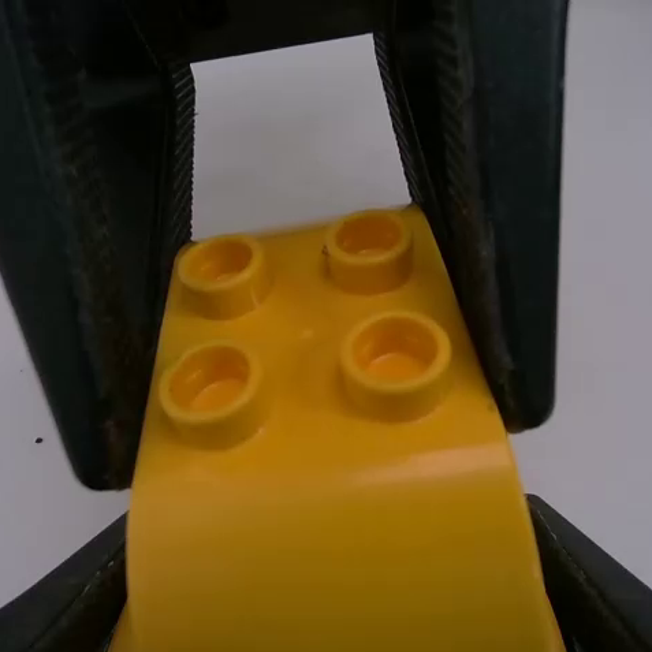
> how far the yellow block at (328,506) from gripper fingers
2.2 inches
